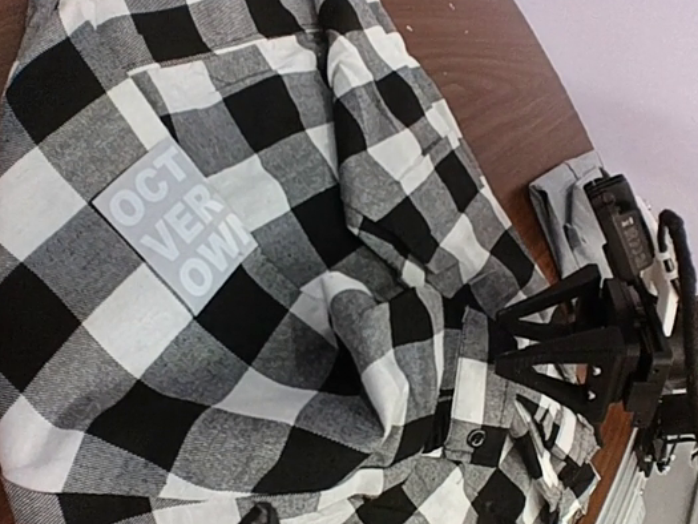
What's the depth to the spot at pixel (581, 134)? 569 millimeters.
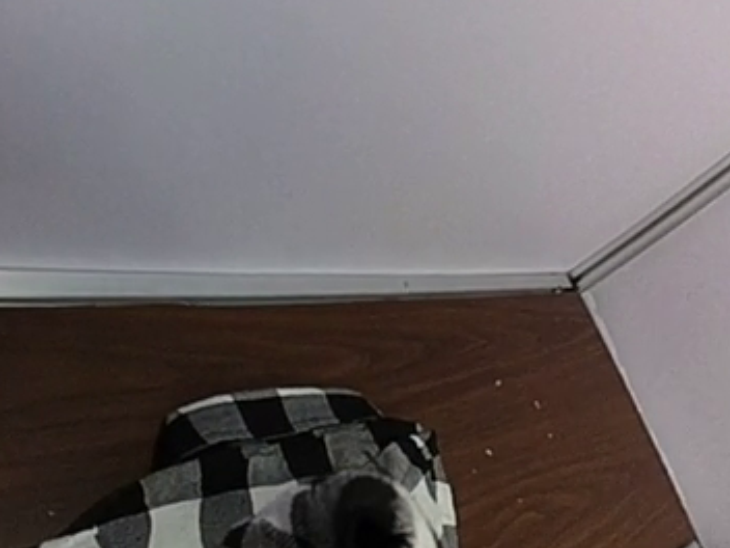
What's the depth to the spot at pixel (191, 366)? 470 millimeters.
